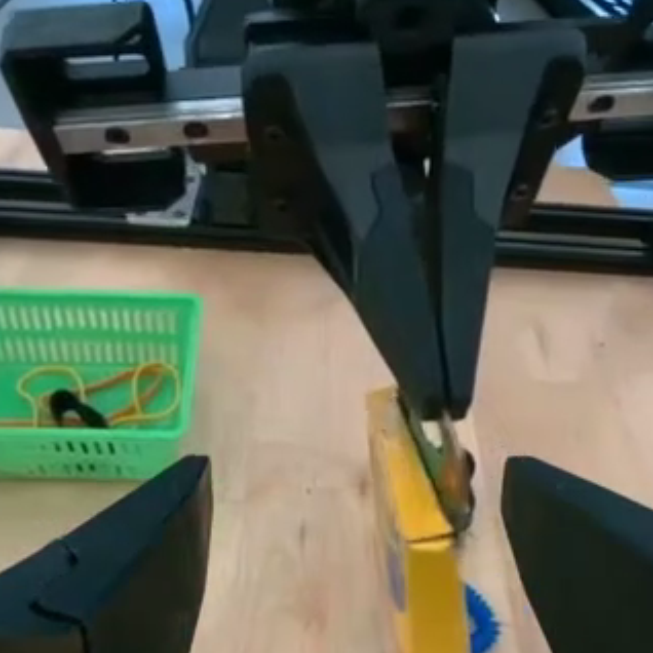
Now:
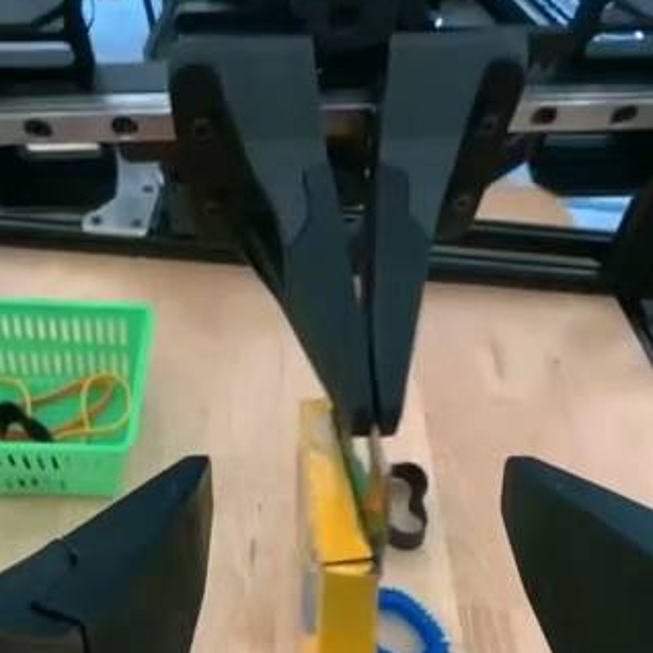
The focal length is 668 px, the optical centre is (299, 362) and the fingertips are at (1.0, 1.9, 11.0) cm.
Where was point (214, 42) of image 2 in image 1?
[285, 52]
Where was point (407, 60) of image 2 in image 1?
[470, 62]
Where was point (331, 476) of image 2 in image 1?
[403, 458]
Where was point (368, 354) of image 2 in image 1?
[438, 345]
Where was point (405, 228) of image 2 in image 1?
[471, 225]
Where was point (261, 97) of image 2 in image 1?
[332, 104]
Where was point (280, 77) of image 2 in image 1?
[349, 84]
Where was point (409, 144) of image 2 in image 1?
[473, 142]
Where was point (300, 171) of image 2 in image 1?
[369, 172]
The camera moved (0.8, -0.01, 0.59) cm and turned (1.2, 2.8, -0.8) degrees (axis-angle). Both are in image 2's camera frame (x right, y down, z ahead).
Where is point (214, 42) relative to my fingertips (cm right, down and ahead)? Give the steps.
Same point in image 1: (285, 52)
Lens distortion: small
Corrected for the turn = (285, 52) rotated by (-1.2, -2.8, 0.8) degrees = (257, 68)
Disparity in x = 257 − 214 = 43 px
Pixels from centre = 257 − 299 = -42 px
Depth = (focal length × move right − pixels from centre × move ahead) / disparity = (668 × 0.8 − (-42) × 0.59) / 43 = (534.4 − (-24.78)) / 43 = 559.18 / 43 = 13.0 cm
Right of the camera = (x − centre x) × depth / focal length = (214 − 299) × 13.0 / 668 = -1.7 cm
Down from the camera = (y − centre y) × depth / focal length = (42 − 362) × 13.0 / 668 = -6.2 cm
From the fingertips = (right, down, depth) − fingertips = (-1.7, -6.2, 13.0) − (1.0, 1.9, 11.0) = (-2.7, -8.1, 2.0) cm
Would closing now pinch that exact spot? no
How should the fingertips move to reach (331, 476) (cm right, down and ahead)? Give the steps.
Same point in image 1: (403, 458)
Lens distortion: small
Corrected for the turn = (403, 458) rotated by (-1.2, -2.8, 0.8) degrees = (369, 473)
Disparity in x = 369 − 331 = 38 px
Pixels from centre = 369 − 299 = 70 px
Depth = (focal length × move right − pixels from centre × move ahead) / disparity = (668 × 0.8 − 70 × 0.59) / 38 = (534.4 − 41.3) / 38 = 493.1 / 38 = 13.0 cm
Right of the camera = (x − centre x) × depth / focal length = (331 − 299) × 13.0 / 668 = 0.6 cm
Down from the camera = (y − centre y) × depth / focal length = (476 − 362) × 13.0 / 668 = 2.2 cm
From the fingertips = (right, down, depth) − fingertips = (0.6, 2.2, 13.0) − (1.0, 1.9, 11.0) = (-0.4, 0.3, 2.0) cm
Would closing now pinch that exact spot? no
